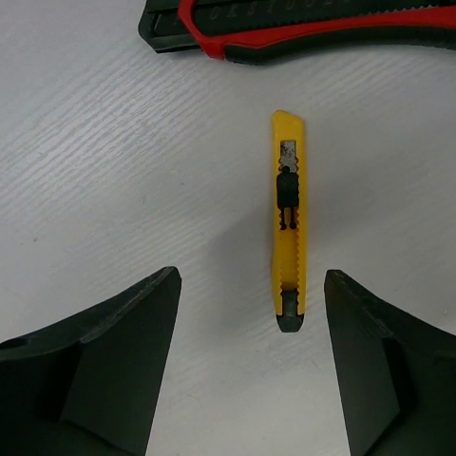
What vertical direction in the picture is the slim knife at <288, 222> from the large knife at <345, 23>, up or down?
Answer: down
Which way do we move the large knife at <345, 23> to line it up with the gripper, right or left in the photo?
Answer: left
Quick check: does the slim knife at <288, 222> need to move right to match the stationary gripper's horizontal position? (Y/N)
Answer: N
